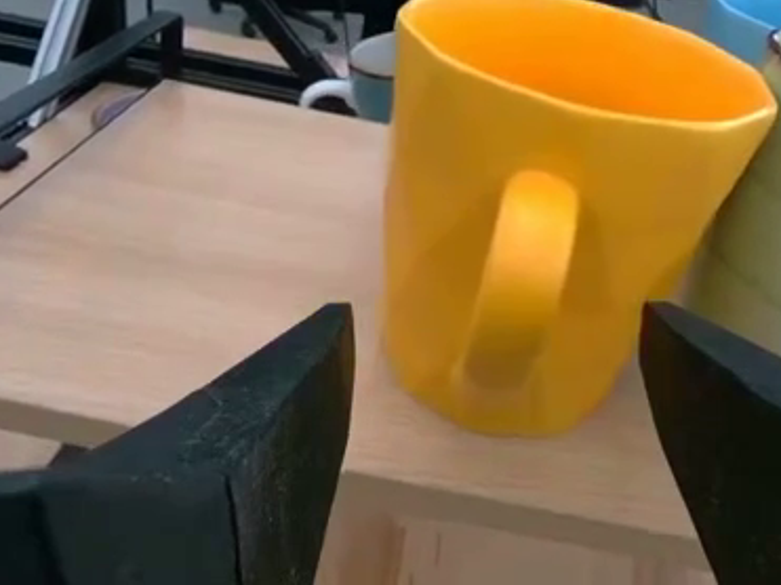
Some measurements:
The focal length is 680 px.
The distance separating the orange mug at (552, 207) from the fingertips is 1 inch.
